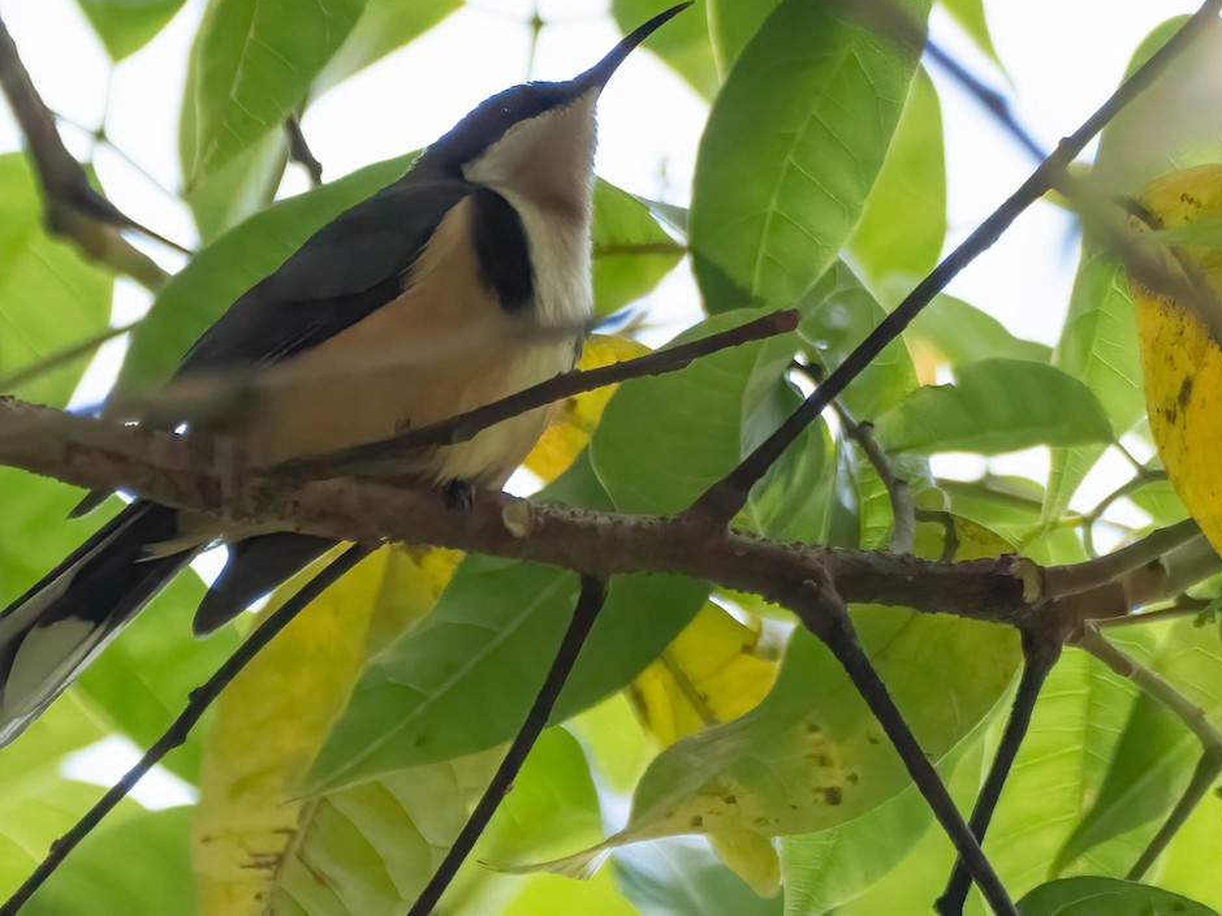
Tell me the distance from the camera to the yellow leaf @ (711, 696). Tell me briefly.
Maybe 35.5 cm.
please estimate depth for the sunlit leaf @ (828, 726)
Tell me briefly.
Roughly 31.7 cm.
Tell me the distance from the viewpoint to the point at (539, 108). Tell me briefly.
Roughly 48.7 cm.
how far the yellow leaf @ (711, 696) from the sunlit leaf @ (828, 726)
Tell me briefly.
approx 4.0 cm
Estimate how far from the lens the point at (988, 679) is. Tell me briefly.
About 32.1 cm from the camera.
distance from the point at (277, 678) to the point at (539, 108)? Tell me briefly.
It comes to 17.0 cm.
